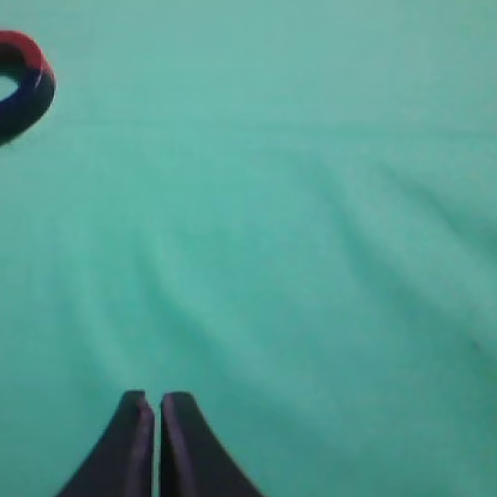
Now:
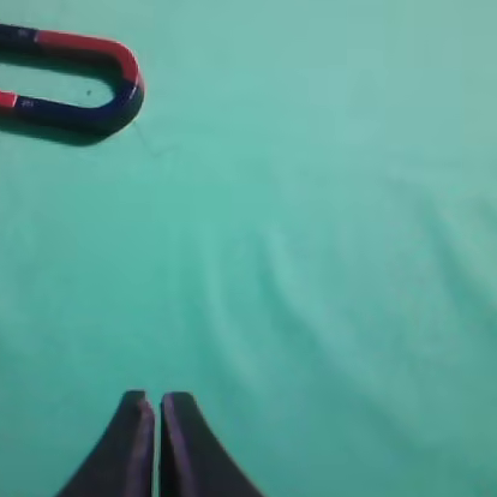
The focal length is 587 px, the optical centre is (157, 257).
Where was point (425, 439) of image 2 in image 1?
[371, 463]
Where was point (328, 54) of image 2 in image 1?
[228, 31]
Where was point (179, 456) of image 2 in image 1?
on the gripper
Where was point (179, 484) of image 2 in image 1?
on the gripper
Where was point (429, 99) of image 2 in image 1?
[343, 67]
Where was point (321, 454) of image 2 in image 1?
hidden
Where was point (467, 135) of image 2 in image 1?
[389, 102]
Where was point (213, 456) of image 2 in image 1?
on the gripper
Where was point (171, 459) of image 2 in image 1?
on the gripper
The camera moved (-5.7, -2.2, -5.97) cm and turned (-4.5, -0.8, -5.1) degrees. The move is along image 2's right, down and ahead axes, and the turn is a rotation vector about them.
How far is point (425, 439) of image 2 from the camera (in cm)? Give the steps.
Match in image 1: (371, 463)
Lens distortion: small
With the camera's turn undone = (371, 463) rotated by (4.5, 0.8, 5.1) degrees = (358, 431)
Shift in x = 358 - 425 = -67 px
Pixels from centre = 358 - 157 = 201 px
Depth = (focal length · move right - pixels from centre · move ahead) / shift = (587 · (-5.7) - 201 · (-5.97)) / (-67) = (-3345.9 - (-1199.97)) / (-67) = -2145.93 / (-67) = 32.0 cm
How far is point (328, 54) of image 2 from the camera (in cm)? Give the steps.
Match in image 1: (228, 31)
Lens distortion: small
With the camera's turn undone = (228, 31) rotated by (4.5, 0.8, 5.1) degrees = (262, -16)
Shift in y = -16 - 54 = -70 px
Pixels from centre = -16 - 257 = -273 px
Depth = (focal length · move down - pixels from centre · move ahead) / shift = (587 · (-2.2) - (-273) · (-5.97)) / (-70) = (-1291.4 - 1629.81) / (-70) = -2921.21 / (-70) = 41.7 cm
